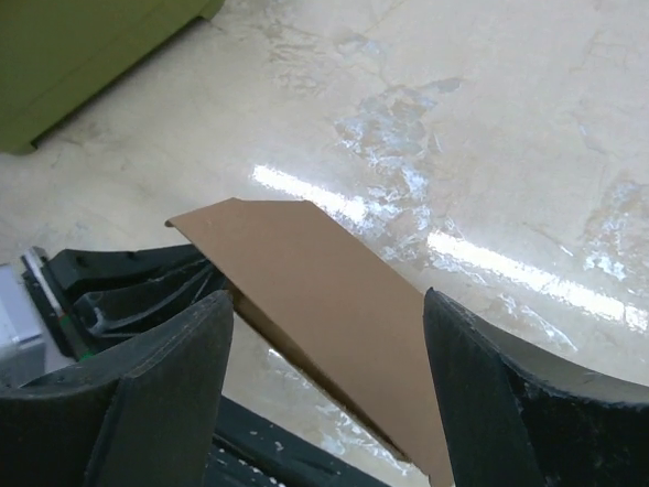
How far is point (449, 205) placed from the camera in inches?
14.26

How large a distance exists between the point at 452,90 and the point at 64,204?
0.41 meters

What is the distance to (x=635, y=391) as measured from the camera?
66 millimetres

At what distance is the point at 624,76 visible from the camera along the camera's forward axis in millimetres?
342

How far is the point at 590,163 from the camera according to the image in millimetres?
339

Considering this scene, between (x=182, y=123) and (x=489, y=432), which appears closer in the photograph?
(x=489, y=432)

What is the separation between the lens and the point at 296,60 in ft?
1.37

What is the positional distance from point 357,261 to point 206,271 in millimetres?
107

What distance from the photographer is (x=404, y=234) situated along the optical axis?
0.37m

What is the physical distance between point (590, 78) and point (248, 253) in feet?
1.02

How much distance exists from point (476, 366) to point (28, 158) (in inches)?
21.53

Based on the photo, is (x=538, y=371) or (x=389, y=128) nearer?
(x=538, y=371)

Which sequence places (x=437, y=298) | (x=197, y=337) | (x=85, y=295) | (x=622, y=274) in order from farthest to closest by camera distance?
(x=622, y=274), (x=85, y=295), (x=437, y=298), (x=197, y=337)

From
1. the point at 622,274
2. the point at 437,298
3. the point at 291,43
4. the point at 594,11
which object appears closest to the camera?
the point at 437,298

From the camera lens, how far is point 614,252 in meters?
0.33

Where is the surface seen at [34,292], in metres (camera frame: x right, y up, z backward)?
(-0.153, -0.026, -0.228)

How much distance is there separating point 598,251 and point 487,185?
98 millimetres

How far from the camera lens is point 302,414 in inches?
14.47

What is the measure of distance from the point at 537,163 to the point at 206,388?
32.5cm

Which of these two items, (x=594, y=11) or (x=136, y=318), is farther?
(x=594, y=11)

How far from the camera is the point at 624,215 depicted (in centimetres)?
32.7

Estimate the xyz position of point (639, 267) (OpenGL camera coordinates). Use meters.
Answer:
(0.238, -0.018, -0.320)

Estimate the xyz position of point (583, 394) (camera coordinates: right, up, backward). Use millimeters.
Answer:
(38, -22, -62)
